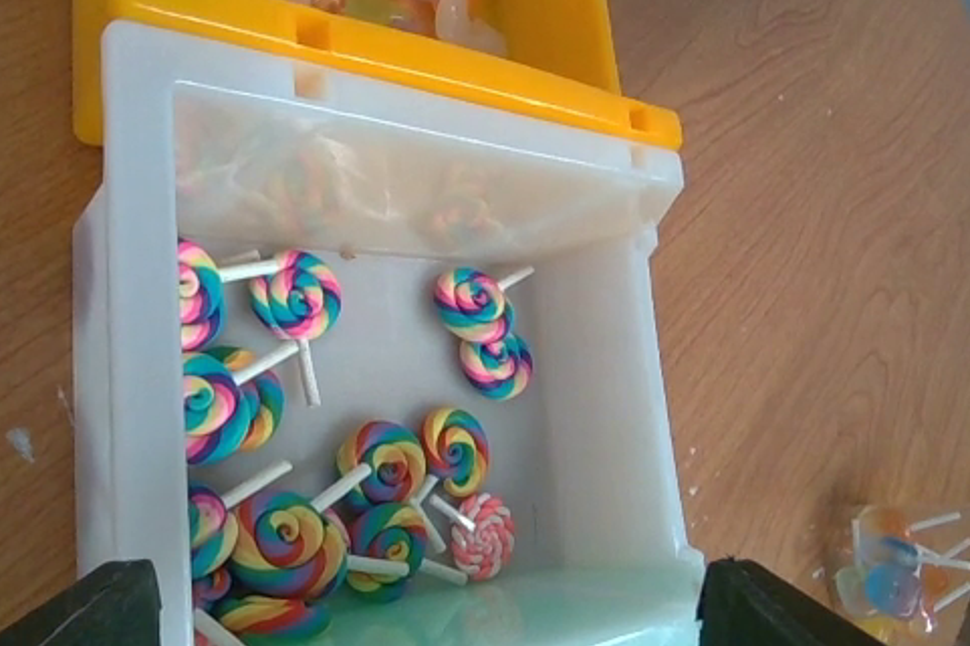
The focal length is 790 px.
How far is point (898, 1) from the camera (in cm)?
51.2
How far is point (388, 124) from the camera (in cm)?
15.2
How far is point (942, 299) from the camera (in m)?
0.467
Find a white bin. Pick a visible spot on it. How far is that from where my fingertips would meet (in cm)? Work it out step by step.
Where the fingertips would meet: pixel (432, 611), depth ≈ 9.5 cm
White bin: pixel (243, 150), depth ≈ 15.5 cm
Ahead = object depth - fingertip depth = 15.5 - 9.5 = 6.0 cm
Right of the fingertips ≈ -3.7 cm
Down from the fingertips ≈ -6.9 cm
Distance = √(ahead² + right² + down²) = √(6.0² + (-3.7)² + (-6.9)²) = 9.9 cm
